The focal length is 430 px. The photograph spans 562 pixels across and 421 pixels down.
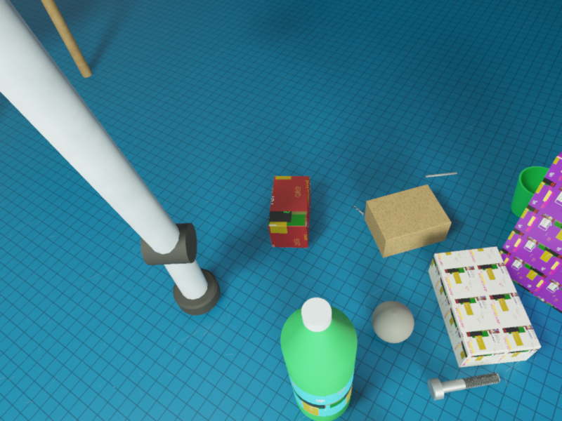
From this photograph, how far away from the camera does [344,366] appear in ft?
1.56

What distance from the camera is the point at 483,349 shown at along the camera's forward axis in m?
0.64

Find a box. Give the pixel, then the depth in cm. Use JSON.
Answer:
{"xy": [406, 220], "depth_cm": 78.8}

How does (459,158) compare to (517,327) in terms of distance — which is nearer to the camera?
(517,327)

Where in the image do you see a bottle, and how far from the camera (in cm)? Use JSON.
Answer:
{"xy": [319, 358], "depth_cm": 46.1}

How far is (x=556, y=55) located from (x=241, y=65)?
0.82 metres

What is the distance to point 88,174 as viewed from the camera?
436 mm

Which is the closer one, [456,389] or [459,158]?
[456,389]

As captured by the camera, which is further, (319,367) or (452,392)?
(452,392)

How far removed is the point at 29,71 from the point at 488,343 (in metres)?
0.66

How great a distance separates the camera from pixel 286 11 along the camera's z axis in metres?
1.37

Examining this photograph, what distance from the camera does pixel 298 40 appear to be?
126.8 cm

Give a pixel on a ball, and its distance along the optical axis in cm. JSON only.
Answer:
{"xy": [393, 321], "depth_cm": 67.6}

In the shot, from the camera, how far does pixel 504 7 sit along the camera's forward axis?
1.27 m

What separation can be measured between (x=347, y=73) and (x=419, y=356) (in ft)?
2.47

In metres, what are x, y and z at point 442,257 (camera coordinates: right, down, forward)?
(0.274, 0.079, 0.734)

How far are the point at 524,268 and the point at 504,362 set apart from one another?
15.7cm

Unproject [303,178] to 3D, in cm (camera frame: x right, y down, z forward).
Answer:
(4.3, -6.3, 85.3)

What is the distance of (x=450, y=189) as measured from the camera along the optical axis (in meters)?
0.90

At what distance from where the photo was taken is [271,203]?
82.4 cm

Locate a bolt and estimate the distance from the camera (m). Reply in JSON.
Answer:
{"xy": [459, 384], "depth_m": 0.651}
